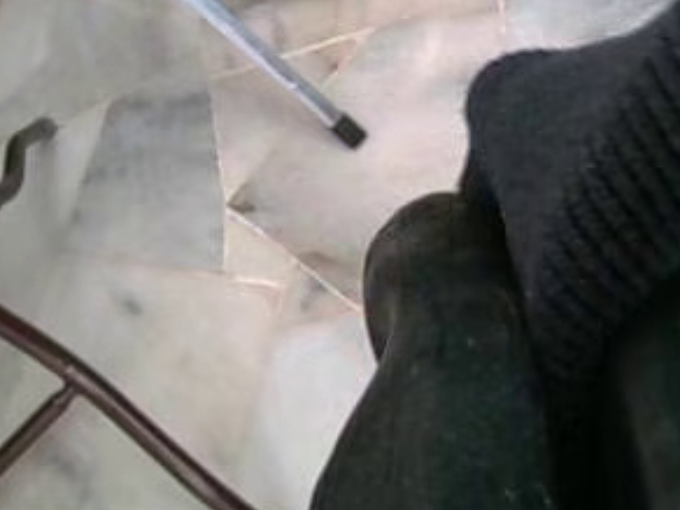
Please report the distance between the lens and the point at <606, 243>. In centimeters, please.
6.0
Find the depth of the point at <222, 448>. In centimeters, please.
91.7
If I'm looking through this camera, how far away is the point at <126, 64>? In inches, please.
45.9
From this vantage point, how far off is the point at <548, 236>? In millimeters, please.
62
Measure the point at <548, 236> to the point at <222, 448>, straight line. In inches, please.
34.7
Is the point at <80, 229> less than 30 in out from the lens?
No
